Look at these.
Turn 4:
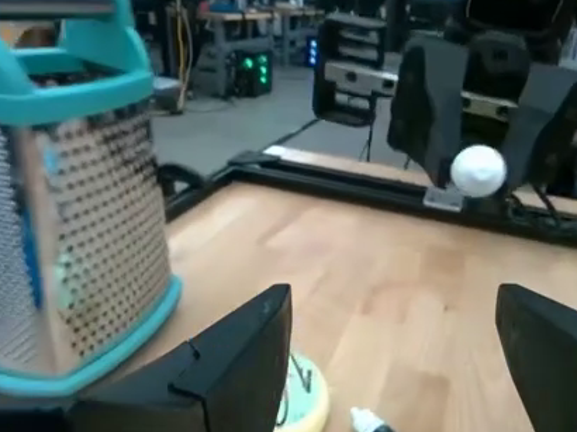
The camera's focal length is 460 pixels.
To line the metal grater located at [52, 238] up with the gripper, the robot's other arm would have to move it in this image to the right.
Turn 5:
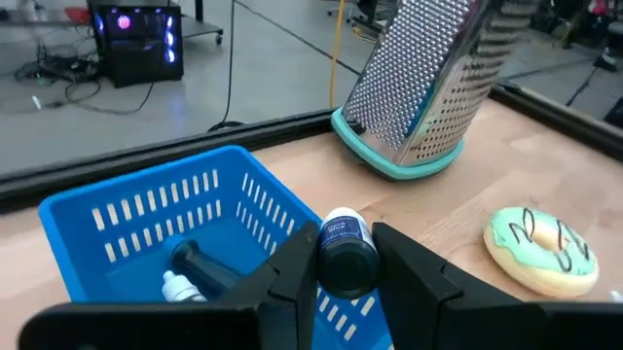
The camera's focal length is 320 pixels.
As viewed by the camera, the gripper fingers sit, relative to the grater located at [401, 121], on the left.
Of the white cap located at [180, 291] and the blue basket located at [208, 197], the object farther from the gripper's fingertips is the blue basket.
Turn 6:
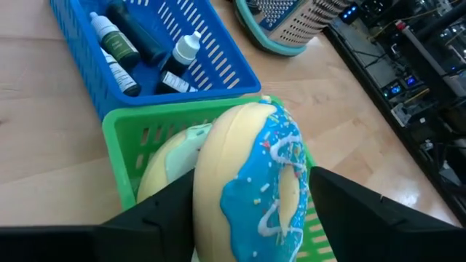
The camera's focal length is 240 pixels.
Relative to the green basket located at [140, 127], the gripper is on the right.
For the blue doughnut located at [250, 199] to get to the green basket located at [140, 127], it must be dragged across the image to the left.
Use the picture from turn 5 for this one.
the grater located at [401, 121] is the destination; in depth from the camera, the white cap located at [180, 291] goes farther
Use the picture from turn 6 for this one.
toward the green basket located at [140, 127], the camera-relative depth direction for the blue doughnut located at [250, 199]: farther
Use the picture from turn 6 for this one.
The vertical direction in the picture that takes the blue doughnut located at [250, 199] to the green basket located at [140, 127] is up.
